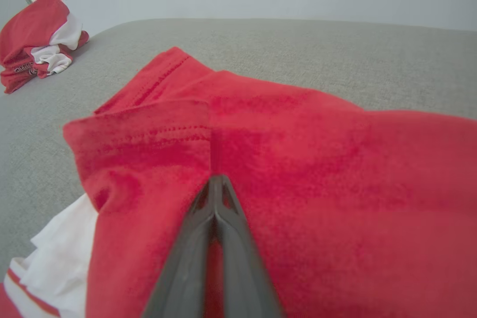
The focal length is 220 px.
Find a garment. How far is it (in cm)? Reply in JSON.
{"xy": [40, 35], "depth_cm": 29.3}
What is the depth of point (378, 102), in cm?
12.9
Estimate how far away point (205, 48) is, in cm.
22.7
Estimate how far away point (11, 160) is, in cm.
20.7
